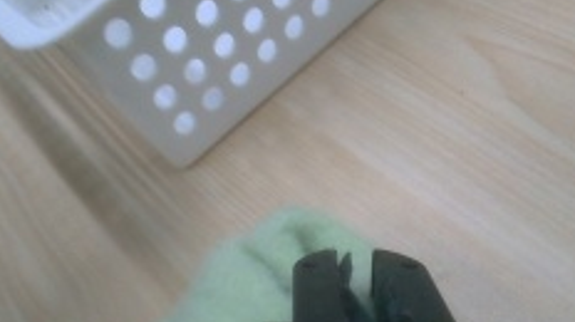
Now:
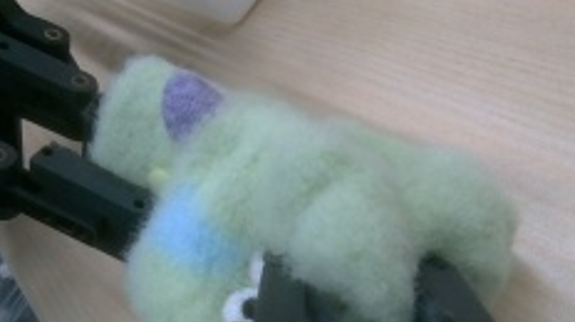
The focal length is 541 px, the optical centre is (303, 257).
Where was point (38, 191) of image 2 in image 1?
moved
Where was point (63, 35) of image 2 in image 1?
moved
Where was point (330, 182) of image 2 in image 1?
out of view
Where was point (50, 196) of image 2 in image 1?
moved
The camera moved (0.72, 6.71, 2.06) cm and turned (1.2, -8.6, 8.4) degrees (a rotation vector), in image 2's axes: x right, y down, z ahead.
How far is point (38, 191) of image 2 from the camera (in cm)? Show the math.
Same point in image 1: it moved, so can't triangulate
Depth ≈ 13.9 cm
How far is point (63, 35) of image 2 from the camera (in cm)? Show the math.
Same point in image 1: it moved, so can't triangulate
Depth ≈ 16.9 cm
